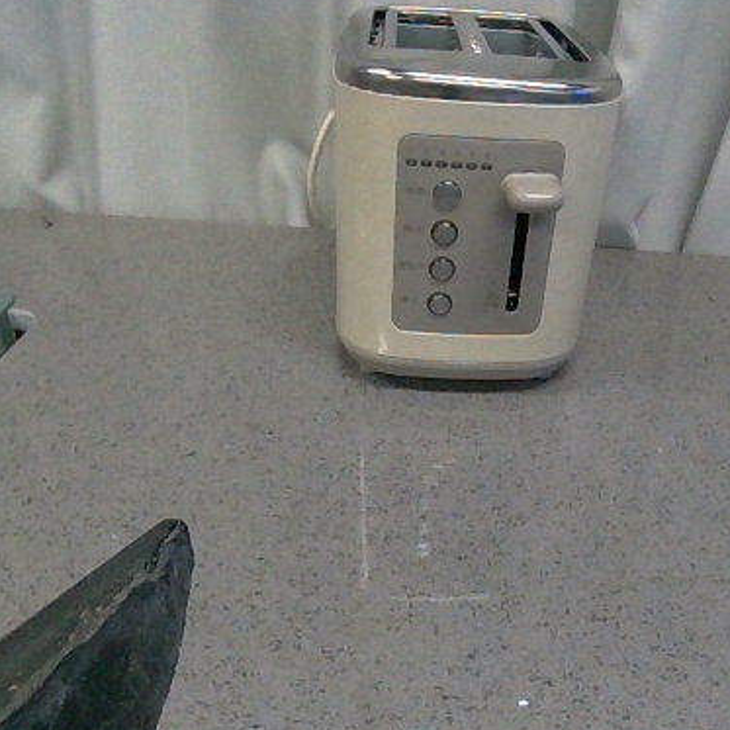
Q: What is the remaining forward travel for the fingers to reach the toaster located at x=478, y=114 in mm? Return JSON.
A: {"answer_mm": 330}
